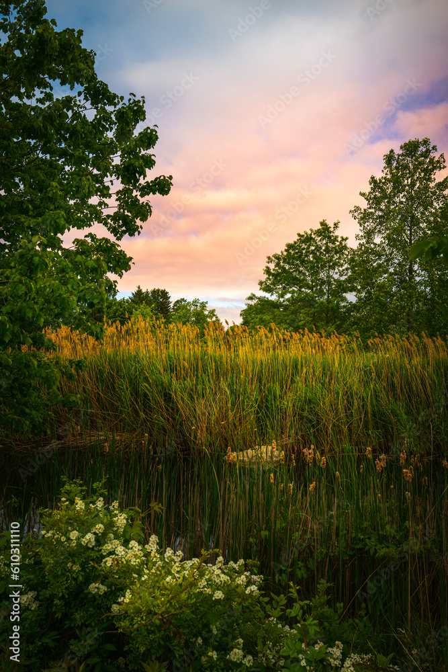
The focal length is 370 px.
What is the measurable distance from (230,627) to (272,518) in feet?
3.62

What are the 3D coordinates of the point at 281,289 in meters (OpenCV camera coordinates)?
(3.66, -2.95, 23.66)

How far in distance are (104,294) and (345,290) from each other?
20636 millimetres

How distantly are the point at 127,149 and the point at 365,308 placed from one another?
12199 millimetres

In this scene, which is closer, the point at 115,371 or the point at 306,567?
the point at 306,567

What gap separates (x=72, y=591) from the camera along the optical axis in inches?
61.7

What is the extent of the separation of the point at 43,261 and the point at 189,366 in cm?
293

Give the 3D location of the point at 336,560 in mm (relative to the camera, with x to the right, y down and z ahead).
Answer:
(787, 1572, 2586)

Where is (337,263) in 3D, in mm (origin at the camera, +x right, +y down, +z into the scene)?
(7132, -4537, 23156)

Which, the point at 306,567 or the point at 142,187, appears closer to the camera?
the point at 306,567

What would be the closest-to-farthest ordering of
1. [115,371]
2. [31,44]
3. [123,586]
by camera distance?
[123,586], [31,44], [115,371]

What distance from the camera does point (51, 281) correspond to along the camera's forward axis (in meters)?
3.11

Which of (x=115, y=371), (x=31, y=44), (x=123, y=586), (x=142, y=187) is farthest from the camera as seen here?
(x=142, y=187)

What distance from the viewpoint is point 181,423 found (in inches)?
191

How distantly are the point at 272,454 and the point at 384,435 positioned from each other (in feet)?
7.71

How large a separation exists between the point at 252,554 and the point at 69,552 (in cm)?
138

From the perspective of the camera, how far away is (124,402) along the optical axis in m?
5.20

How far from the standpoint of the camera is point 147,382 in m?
5.39

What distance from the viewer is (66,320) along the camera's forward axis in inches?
142

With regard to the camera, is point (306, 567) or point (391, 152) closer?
point (306, 567)

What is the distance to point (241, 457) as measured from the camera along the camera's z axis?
156 inches

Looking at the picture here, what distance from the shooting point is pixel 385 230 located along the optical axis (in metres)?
17.3

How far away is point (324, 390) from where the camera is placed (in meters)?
5.28
